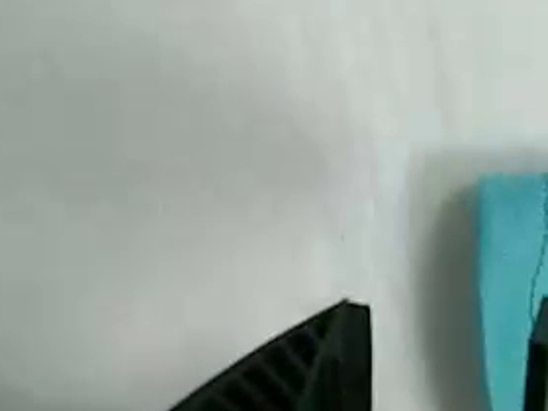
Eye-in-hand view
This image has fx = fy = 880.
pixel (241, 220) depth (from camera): 18.4cm
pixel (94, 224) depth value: 19.3cm
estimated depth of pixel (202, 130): 18.1cm
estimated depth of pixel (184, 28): 17.7cm
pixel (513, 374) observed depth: 17.2cm
